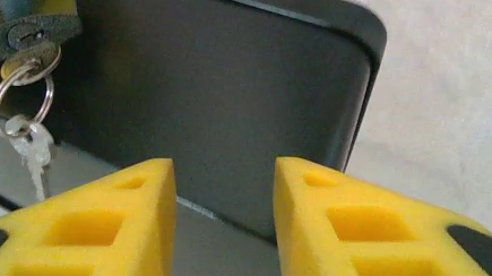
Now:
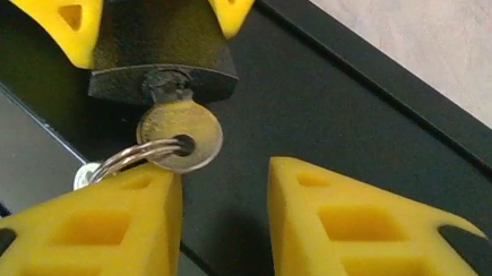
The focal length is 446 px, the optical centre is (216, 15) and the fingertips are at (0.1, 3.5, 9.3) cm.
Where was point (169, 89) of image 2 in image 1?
[31, 39]
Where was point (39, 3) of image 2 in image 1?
out of view
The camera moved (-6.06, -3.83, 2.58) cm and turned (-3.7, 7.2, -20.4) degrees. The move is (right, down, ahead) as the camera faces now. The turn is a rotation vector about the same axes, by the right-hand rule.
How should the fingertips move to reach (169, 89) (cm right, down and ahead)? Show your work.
Same point in image 1: (31, 39)
Lens distortion: small
With the camera's turn undone = (31, 39) rotated by (3.7, -7.2, 20.4) degrees = (-30, -69)
Disparity in x = -30 − 169 = -199 px
Pixels from centre = -30 − 216 = -246 px
Depth = (focal length × move right − pixels from centre × move ahead) / disparity = (446 × (-6.06) − (-246) × 2.58) / (-199) = (-2702.76 − (-634.68)) / (-199) = -2068.08 / (-199) = 10.4 cm
Right of the camera = (x − centre x) × depth / focal length = (169 − 216) × 10.4 / 446 = -1.1 cm
Down from the camera = (y − centre y) × depth / focal length = (89 − 15) × 10.4 / 446 = 1.7 cm
From the fingertips = (right, down, depth) − fingertips = (-1.1, 1.7, 10.4) − (0.1, 3.5, 9.3) = (-1.2, -1.8, 1.1) cm
Between the fingers? no
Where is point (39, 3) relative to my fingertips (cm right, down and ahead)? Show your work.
Same point in image 1: out of view, so can't triangulate
Depth ≈ 8.5 cm
Right of the camera = (x − centre x) × depth / focal length = (39 − 216) × 8.5 / 446 = -3.4 cm
Down from the camera = (y − centre y) × depth / focal length = (3 − 15) × 8.5 / 446 = -0.2 cm
From the fingertips = (right, down, depth) − fingertips = (-3.4, -0.2, 8.5) − (0.1, 3.5, 9.3) = (-3.5, -3.7, -0.8) cm
Between the fingers? no
